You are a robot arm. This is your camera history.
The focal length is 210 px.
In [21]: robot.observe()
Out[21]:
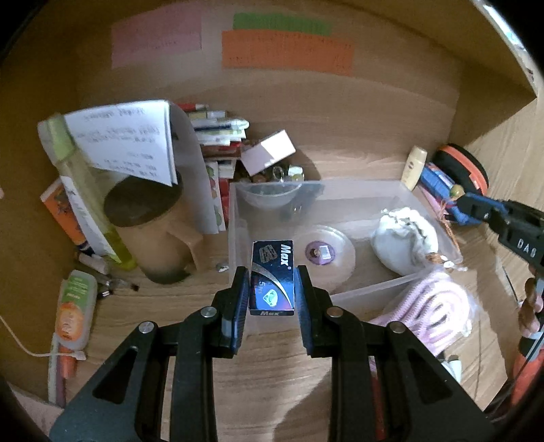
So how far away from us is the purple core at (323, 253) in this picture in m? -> 0.183 metres
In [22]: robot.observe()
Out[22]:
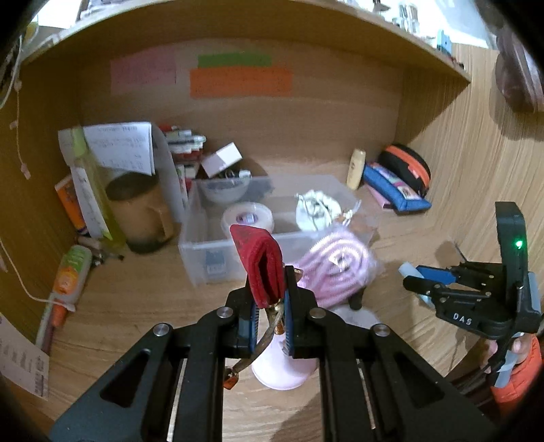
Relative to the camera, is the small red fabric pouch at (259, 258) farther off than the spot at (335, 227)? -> No
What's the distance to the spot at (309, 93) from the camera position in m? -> 0.387 metres
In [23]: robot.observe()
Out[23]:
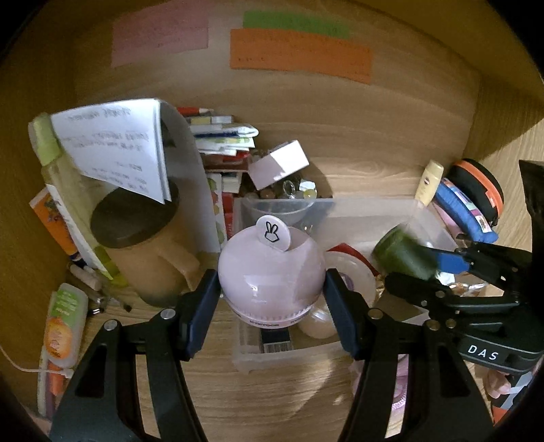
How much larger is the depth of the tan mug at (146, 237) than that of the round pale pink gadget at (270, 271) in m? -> 0.037 metres
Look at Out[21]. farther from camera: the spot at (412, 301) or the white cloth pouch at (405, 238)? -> The white cloth pouch at (405, 238)
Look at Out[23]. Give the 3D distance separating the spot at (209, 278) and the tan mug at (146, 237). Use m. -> 0.067 metres
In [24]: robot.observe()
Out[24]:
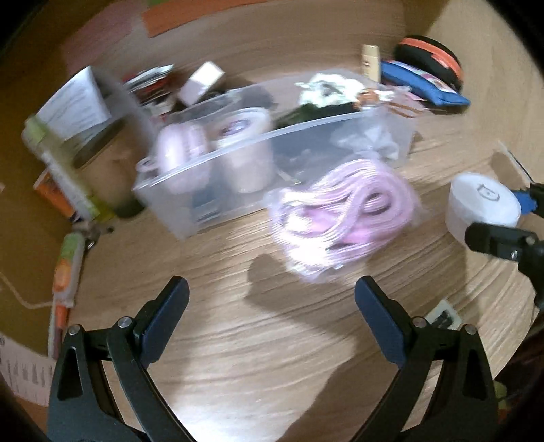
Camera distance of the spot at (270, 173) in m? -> 0.162 metres
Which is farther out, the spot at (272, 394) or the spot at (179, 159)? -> The spot at (179, 159)
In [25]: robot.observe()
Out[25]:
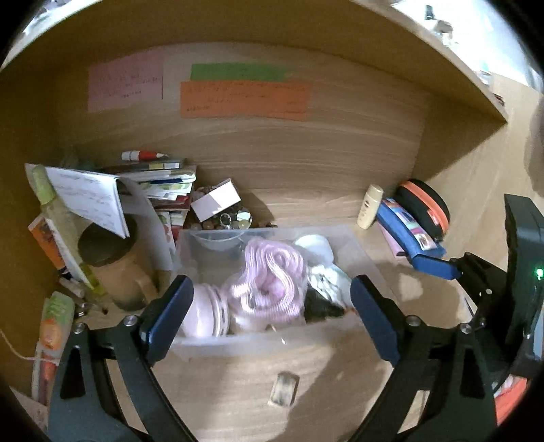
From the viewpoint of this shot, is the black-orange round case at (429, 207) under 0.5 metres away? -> Yes
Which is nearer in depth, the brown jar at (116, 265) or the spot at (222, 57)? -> The brown jar at (116, 265)
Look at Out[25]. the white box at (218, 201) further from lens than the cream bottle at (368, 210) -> No
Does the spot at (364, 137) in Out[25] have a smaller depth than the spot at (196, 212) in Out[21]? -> No
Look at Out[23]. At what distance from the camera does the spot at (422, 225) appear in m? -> 0.235 metres
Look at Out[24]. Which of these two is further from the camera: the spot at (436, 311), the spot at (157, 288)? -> The spot at (157, 288)
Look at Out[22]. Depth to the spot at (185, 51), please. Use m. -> 0.276 metres
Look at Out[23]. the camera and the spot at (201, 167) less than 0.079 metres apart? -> No
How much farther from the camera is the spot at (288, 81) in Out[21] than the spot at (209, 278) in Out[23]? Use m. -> 0.164 metres
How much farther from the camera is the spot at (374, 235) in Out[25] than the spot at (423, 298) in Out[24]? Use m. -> 0.319 metres
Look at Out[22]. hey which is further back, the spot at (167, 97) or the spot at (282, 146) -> The spot at (282, 146)
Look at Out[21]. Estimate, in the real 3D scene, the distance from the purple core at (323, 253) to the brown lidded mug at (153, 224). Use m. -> 0.153 metres
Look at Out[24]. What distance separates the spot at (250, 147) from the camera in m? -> 0.136 metres
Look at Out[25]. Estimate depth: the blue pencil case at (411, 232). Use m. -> 0.343 metres
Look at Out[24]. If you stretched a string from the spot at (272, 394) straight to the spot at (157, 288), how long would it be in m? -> 0.133 metres
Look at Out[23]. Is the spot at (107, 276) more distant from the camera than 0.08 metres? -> Yes
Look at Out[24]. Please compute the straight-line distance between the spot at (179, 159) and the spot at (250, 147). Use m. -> 0.053 metres
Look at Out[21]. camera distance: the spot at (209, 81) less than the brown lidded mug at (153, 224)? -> No
